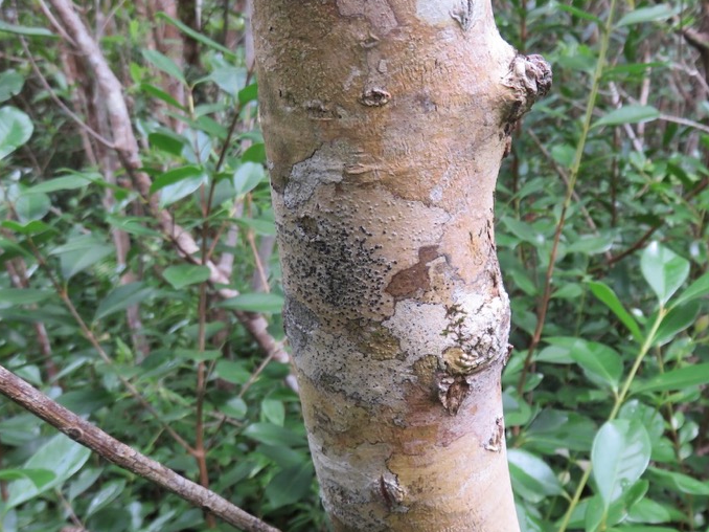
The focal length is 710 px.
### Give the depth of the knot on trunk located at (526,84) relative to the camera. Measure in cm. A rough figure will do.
That's 23 cm.

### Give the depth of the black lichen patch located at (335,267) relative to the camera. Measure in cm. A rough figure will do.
That's 24 cm.

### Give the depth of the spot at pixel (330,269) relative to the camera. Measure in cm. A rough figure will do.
That's 24 cm.

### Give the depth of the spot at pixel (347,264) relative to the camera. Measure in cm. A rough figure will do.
That's 23 cm.

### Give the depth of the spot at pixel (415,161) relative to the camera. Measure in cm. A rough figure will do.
That's 23 cm.

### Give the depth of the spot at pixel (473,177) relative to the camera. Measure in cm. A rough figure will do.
That's 24 cm.

